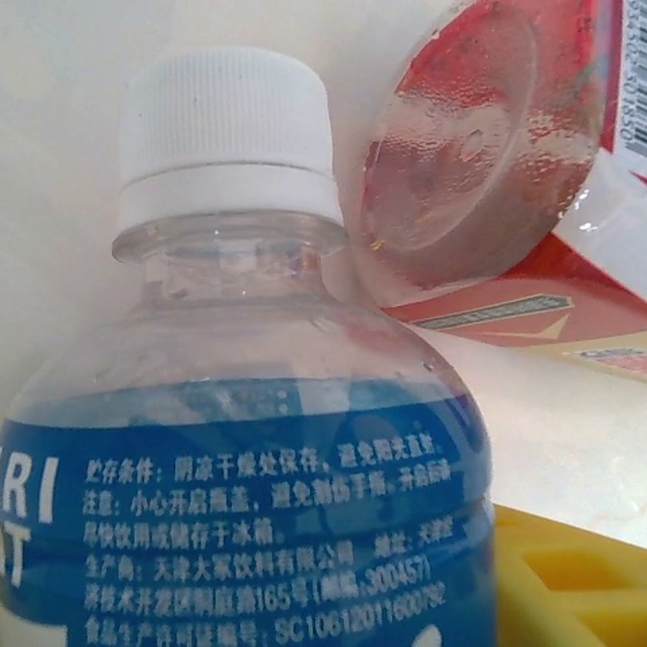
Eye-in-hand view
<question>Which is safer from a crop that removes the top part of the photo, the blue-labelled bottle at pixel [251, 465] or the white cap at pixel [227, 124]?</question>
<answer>the blue-labelled bottle</answer>
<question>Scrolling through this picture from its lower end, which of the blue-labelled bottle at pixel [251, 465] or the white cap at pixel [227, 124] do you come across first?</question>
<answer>the blue-labelled bottle</answer>
